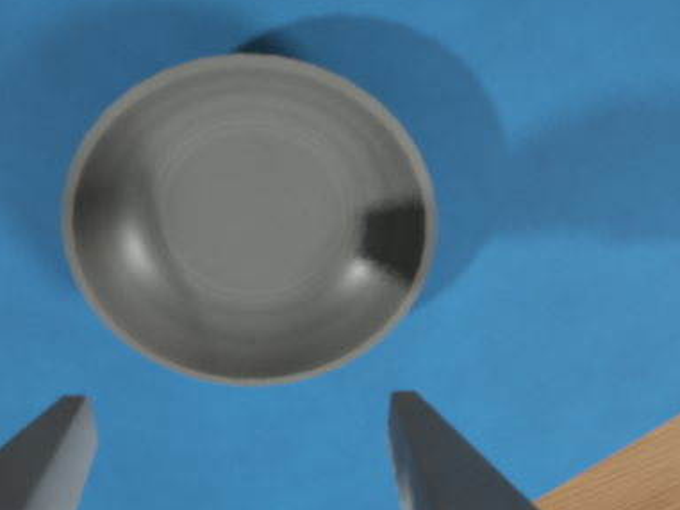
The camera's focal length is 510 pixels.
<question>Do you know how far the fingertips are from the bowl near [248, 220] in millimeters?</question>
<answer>roughly 64 mm</answer>
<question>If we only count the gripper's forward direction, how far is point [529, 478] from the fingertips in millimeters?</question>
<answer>Close to 65 mm.</answer>
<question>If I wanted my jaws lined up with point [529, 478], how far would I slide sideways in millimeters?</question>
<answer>117 mm right, approximately.</answer>
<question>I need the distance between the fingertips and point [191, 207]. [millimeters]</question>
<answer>approx 68 mm</answer>
